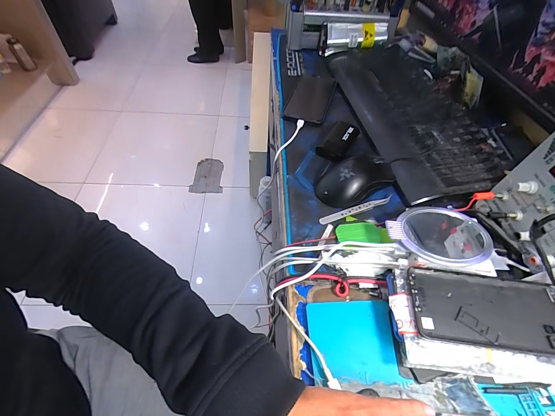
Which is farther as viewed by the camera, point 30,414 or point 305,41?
point 305,41

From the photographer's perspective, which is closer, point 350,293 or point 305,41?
point 350,293

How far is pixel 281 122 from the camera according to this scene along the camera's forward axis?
0.541 metres

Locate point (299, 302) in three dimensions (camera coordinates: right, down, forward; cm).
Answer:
(2.6, 11.0, 33.1)

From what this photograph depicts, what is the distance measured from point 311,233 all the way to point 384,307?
4.93 inches

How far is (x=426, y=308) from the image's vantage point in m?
0.287

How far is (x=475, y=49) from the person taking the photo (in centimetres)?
56.0

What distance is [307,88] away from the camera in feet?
2.110

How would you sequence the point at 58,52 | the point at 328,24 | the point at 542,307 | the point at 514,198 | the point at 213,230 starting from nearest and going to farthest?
the point at 542,307 < the point at 514,198 < the point at 328,24 < the point at 213,230 < the point at 58,52

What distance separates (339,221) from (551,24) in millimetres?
444

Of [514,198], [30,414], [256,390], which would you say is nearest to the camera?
[256,390]

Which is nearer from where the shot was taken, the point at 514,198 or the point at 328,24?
the point at 514,198

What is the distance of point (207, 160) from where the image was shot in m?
1.661

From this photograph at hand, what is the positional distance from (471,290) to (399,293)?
78 mm

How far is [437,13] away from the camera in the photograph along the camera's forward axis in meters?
0.664

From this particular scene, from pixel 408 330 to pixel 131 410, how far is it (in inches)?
15.55

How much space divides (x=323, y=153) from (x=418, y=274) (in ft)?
0.808

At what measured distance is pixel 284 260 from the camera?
36.4 centimetres

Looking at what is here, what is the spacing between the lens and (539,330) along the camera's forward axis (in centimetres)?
28.0

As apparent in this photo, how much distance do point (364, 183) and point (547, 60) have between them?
1.157 ft

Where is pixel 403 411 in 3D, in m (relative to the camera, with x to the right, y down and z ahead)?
(0.101, 0.163, 0.226)

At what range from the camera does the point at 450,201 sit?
426mm

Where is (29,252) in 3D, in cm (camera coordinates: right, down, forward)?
(-21.8, 3.9, 24.9)
